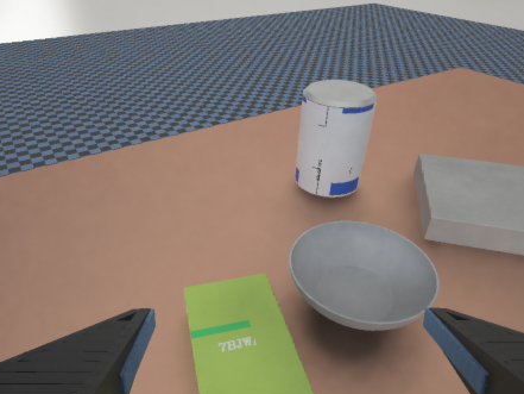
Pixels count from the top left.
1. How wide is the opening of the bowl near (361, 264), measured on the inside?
4 in
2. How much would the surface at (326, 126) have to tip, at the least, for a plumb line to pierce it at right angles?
90°
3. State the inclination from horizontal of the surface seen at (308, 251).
53°
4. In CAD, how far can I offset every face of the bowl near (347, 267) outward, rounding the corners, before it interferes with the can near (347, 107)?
3 in
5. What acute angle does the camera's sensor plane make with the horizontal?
56°
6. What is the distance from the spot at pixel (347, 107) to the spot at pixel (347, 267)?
6 in
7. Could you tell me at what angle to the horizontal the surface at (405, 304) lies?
40°
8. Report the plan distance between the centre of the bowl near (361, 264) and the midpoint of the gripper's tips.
6 in
